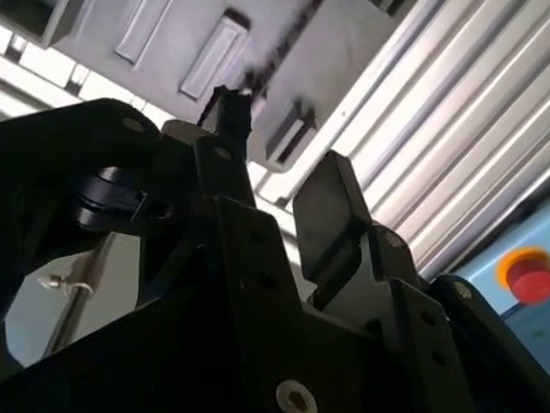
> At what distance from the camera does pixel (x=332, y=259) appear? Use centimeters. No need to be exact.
~12 cm
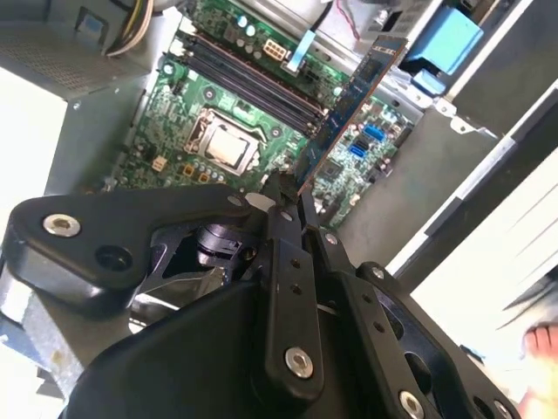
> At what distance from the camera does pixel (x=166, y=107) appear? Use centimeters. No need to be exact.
~34 cm
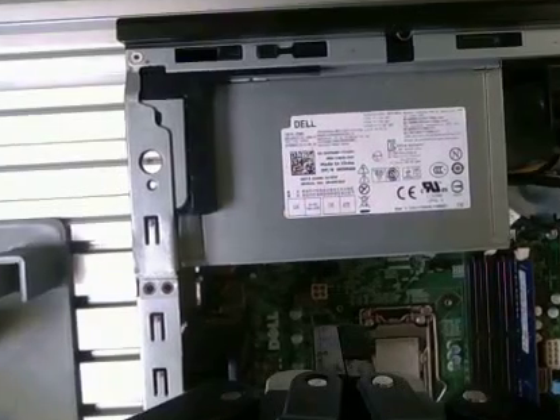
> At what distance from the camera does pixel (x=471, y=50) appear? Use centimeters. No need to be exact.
~21 cm
